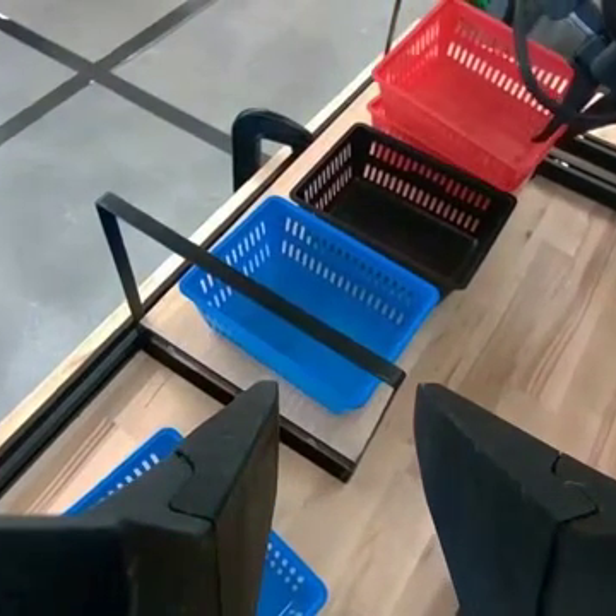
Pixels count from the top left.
Q1. Fingertip proximity: the blue basket seen at 286,248 or the black basket seen at 402,199?
A1. That would be the blue basket.

